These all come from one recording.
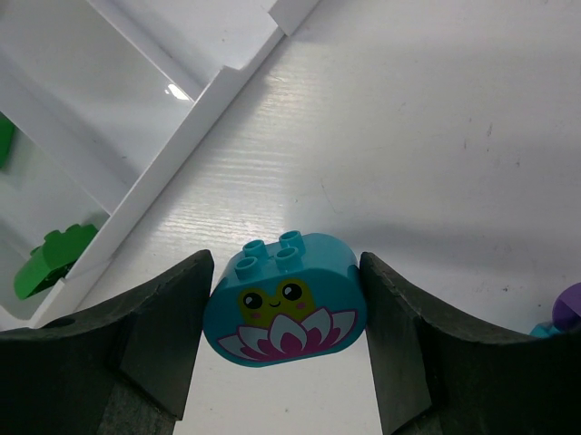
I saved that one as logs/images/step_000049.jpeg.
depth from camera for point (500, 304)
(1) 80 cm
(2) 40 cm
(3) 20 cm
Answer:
3
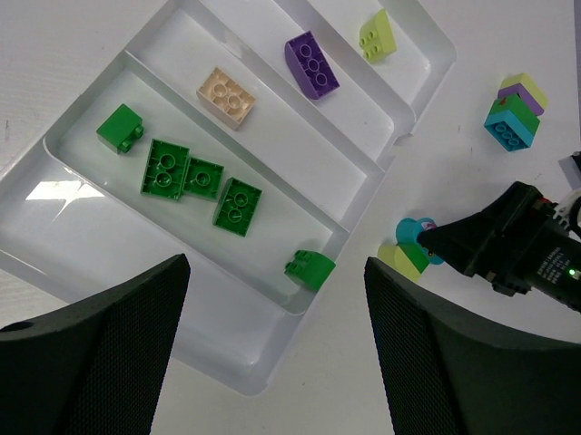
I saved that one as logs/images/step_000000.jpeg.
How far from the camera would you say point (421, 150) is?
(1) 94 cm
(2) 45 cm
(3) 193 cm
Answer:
2
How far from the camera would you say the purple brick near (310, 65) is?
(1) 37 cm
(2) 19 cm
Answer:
1
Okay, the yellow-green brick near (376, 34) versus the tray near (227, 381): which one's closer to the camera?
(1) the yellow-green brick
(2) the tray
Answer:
2
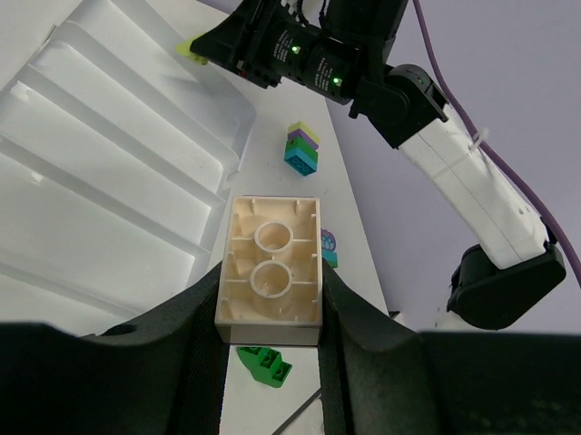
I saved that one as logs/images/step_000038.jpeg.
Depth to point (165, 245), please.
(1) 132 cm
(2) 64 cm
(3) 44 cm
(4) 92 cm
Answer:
3
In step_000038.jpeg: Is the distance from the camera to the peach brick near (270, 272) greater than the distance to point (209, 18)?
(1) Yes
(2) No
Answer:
2
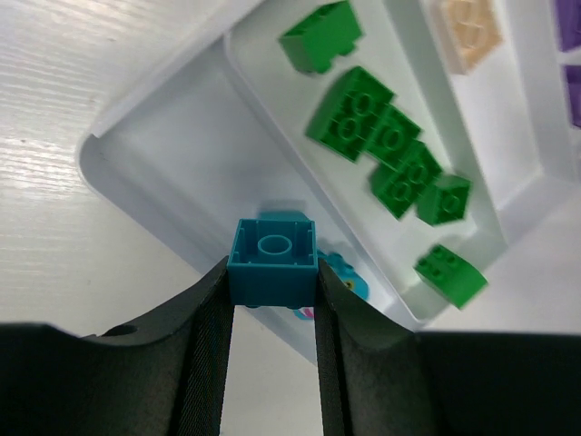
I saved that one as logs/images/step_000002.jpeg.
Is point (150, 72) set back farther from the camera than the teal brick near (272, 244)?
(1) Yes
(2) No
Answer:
1
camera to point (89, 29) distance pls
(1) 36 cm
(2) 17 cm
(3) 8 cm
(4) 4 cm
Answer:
2
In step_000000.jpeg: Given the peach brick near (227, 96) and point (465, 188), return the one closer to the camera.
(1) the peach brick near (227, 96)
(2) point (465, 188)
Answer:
1
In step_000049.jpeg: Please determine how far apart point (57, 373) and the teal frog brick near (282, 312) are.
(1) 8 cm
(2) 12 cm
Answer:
1
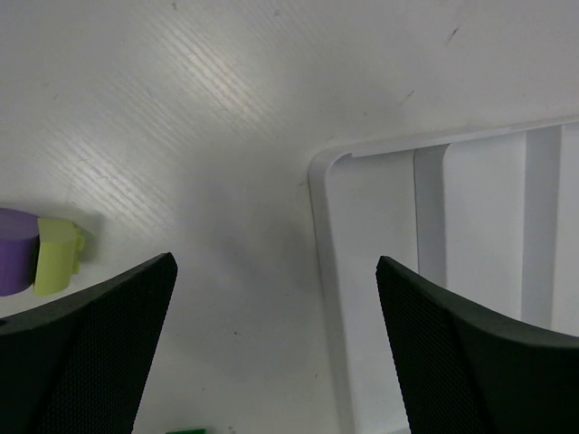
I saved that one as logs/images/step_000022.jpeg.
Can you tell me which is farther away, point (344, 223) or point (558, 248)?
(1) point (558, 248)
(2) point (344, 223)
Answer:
1
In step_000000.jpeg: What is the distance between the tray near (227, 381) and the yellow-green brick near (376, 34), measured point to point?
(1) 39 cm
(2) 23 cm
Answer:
1
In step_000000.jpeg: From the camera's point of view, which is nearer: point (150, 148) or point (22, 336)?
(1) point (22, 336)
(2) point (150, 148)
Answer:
1
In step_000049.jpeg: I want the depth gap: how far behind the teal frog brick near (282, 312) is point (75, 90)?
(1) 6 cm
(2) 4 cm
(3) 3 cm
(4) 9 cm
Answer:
4
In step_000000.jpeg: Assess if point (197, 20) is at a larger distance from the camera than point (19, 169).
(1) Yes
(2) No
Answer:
1
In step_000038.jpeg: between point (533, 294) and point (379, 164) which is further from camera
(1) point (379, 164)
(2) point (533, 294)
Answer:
1
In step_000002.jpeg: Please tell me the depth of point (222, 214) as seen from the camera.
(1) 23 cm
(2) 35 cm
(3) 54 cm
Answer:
1
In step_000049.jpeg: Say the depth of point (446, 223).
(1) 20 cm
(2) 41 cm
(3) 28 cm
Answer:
1
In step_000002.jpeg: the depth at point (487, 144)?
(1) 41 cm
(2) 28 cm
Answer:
2
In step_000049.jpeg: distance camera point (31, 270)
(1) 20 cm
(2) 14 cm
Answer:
1
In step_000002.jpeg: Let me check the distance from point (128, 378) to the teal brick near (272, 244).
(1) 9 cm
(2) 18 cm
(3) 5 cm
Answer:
1
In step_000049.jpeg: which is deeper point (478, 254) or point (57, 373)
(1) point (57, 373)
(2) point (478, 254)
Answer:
2
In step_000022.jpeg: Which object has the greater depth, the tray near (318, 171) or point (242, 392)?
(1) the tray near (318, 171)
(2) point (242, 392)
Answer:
2
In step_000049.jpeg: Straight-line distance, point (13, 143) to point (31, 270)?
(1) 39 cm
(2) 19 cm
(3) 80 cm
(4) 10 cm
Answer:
4
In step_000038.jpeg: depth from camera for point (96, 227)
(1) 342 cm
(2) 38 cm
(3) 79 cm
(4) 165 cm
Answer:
2
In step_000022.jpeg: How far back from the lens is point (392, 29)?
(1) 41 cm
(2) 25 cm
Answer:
2
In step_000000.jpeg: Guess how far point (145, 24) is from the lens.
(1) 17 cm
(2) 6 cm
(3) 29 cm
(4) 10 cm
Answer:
3
